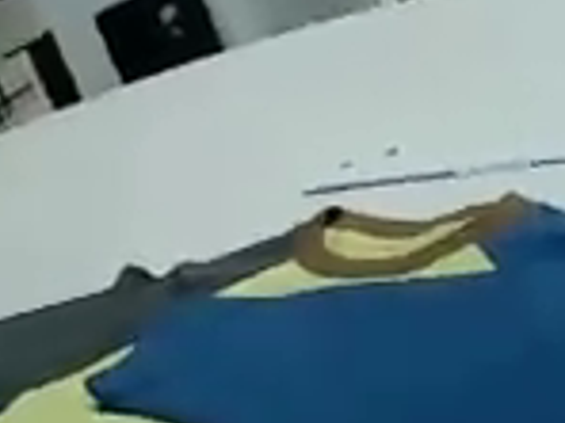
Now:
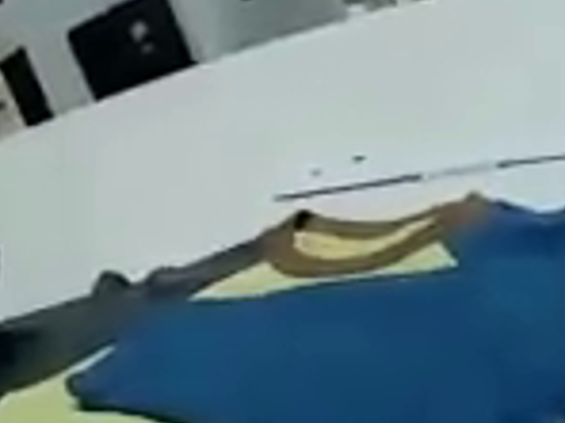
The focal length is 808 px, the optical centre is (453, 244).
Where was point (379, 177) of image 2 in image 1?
[413, 172]
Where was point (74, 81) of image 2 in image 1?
[103, 65]
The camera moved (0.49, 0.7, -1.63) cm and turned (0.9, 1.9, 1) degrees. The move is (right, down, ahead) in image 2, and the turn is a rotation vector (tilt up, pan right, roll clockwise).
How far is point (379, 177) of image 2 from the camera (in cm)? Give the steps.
Match in image 1: (413, 172)
Lens distortion: small
With the camera's turn undone = (413, 172) rotated by (-0.9, -1.9, -1) degrees = (385, 186)
Parallax in y = 186 - 177 = 9 px, too small to triangulate
Estimated depth ≈ 53.9 cm
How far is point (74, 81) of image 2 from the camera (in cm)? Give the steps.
Match in image 1: (103, 65)
Lens distortion: too large to triangulate
Estimated depth ≈ 298.6 cm
